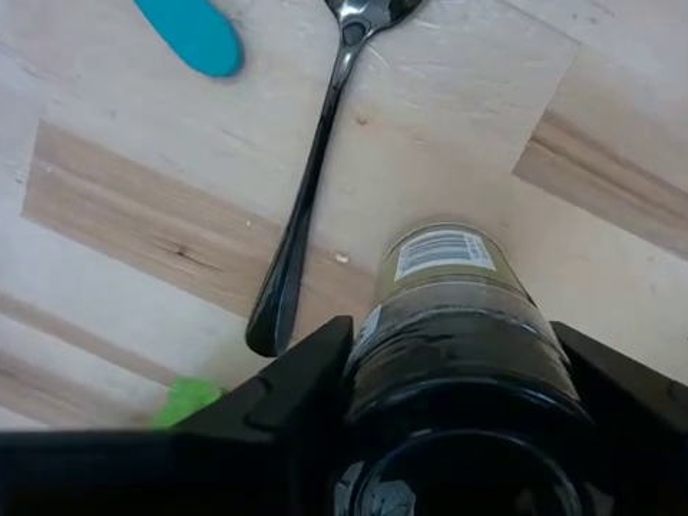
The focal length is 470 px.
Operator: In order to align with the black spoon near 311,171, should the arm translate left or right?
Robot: Left
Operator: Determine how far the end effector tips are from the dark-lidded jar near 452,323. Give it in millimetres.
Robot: Roughly 35 mm
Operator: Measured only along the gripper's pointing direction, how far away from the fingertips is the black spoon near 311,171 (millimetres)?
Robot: Roughly 60 mm
